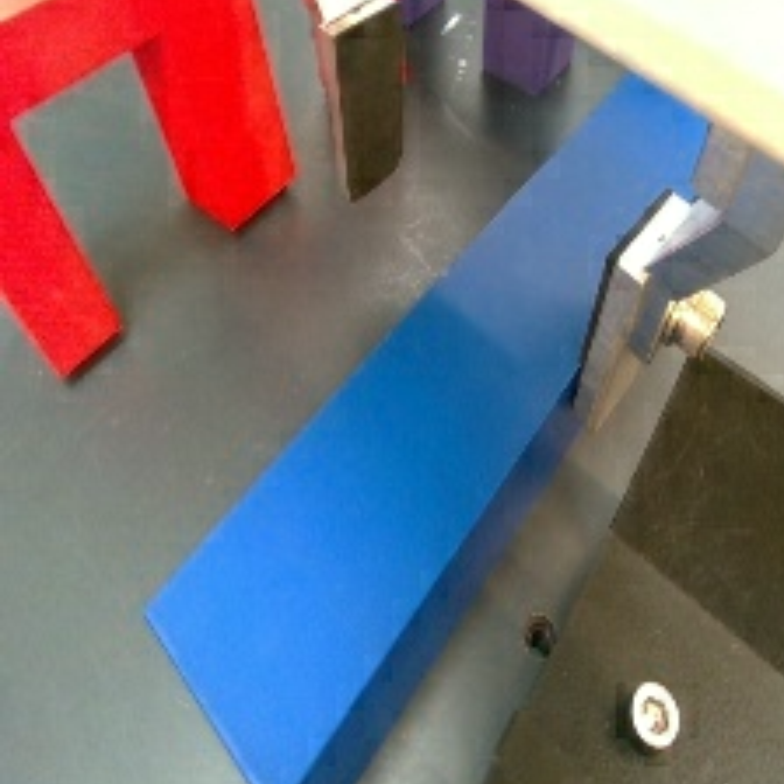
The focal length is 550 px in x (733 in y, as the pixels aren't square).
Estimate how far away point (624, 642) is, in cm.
12.3
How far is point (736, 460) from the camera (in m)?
0.120
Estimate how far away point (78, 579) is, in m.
0.135
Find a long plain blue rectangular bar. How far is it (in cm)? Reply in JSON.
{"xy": [306, 621], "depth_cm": 10.8}
